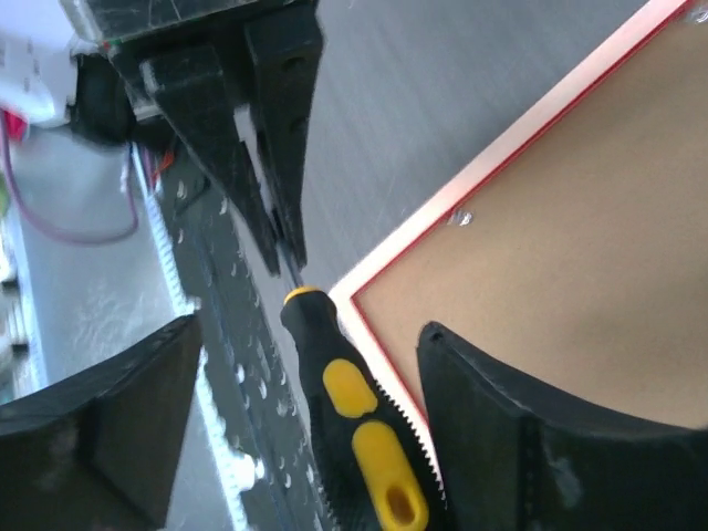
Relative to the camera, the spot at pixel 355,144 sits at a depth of 43 cm.
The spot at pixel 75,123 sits 44 cm from the camera.
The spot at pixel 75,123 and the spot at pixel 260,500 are 41 cm apart.
